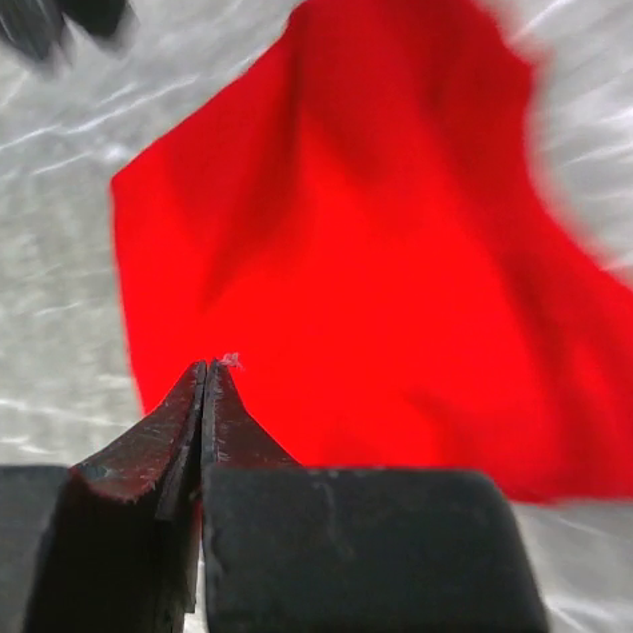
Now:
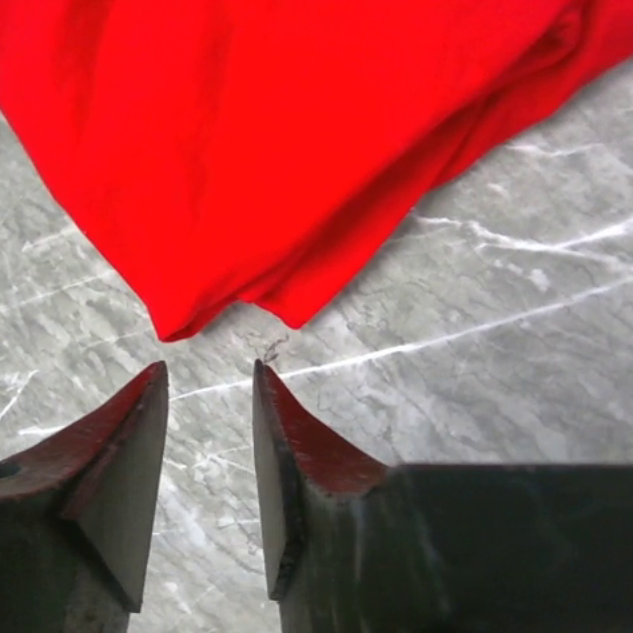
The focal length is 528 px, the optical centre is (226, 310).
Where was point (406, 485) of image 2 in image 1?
on the gripper
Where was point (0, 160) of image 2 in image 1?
[108, 301]
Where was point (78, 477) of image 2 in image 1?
on the gripper
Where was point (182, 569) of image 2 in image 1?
out of view
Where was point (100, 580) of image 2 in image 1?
on the gripper
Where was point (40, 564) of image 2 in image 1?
on the gripper
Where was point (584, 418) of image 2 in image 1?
out of view
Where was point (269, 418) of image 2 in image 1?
on the gripper
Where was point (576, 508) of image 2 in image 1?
on the gripper
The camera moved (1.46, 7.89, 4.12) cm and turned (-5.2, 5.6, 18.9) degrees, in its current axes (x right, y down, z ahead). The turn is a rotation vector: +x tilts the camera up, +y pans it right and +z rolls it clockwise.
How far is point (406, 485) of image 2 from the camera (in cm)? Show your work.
Match in image 1: it moves with the camera, so can't triangulate
Depth by eye ≈ 3.5 cm
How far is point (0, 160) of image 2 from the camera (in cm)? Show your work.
Match in image 1: (108, 301)
Lens distortion: small
Without the rotation = (108, 301) rotated by (5.2, -5.6, -18.9) degrees = (49, 301)
Shift in y = 301 − 160 = 141 px
Pixels from centre = 301 − 310 = -9 px
Depth = (focal length × move down − pixels from centre × move ahead) / shift = (528 × 7.89 − (-9) × 4.12) / 141 = (4165.92 − (-37.08)) / 141 = 4203 / 141 = 29.8 cm
